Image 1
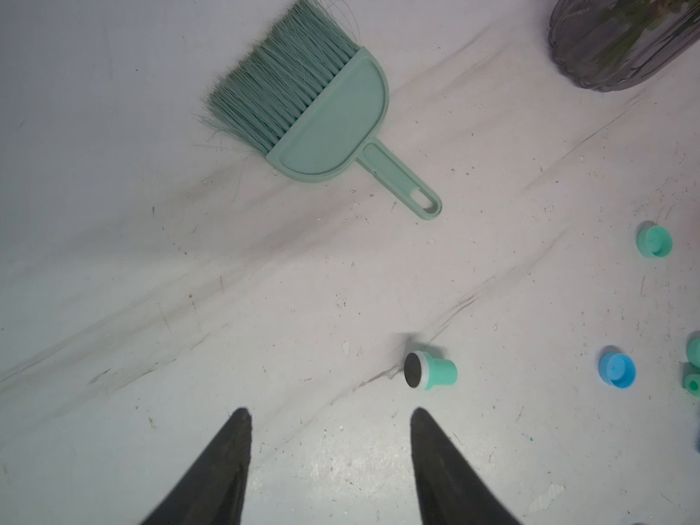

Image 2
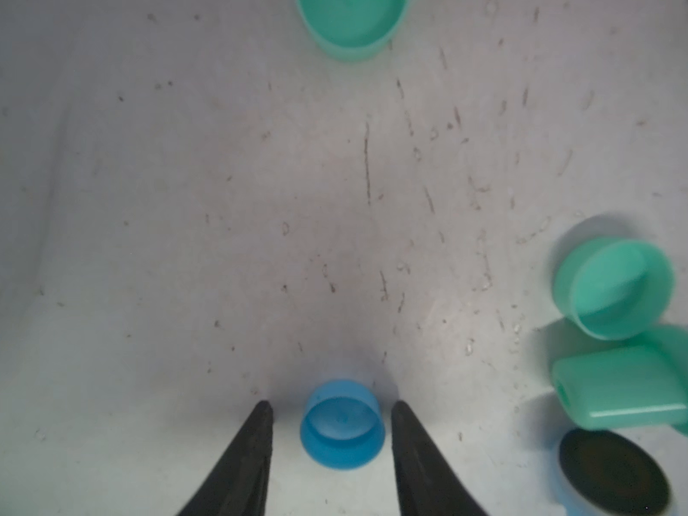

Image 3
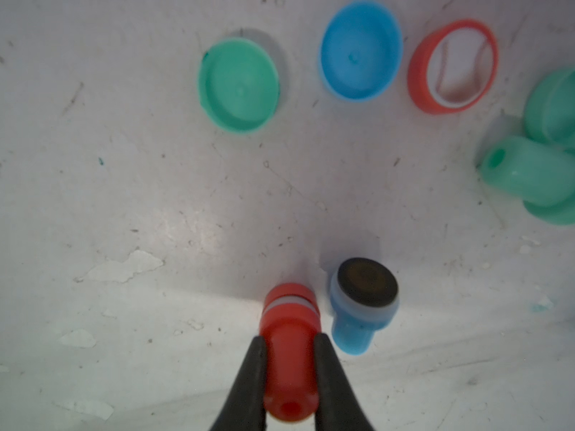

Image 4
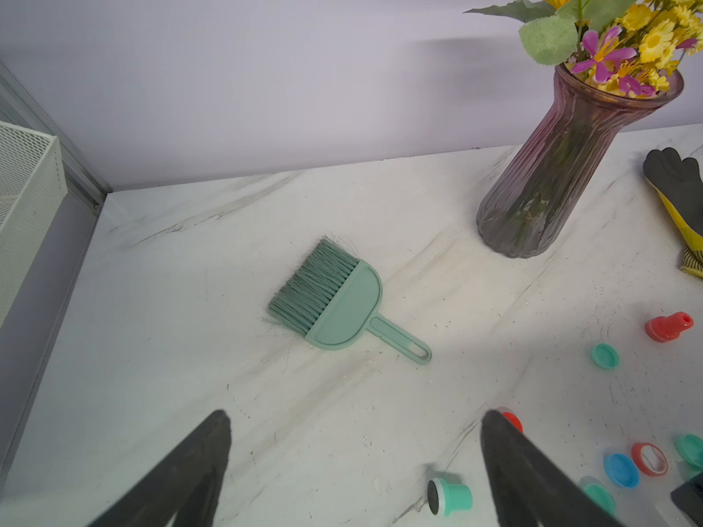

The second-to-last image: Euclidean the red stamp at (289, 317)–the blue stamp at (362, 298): 29 millimeters.
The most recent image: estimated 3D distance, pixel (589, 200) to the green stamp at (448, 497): 451 millimeters.
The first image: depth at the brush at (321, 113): 235 millimeters.
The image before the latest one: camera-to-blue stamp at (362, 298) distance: 95 millimeters.
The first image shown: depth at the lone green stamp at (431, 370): 214 millimeters.
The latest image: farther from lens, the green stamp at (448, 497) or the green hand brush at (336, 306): The green hand brush.
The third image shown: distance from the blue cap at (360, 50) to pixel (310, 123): 27 millimeters.
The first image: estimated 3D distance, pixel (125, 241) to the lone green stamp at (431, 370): 243 millimeters.
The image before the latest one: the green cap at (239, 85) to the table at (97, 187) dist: 67 millimeters.
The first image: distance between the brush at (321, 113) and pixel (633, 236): 294 millimeters.
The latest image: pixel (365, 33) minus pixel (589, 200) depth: -80 millimeters.
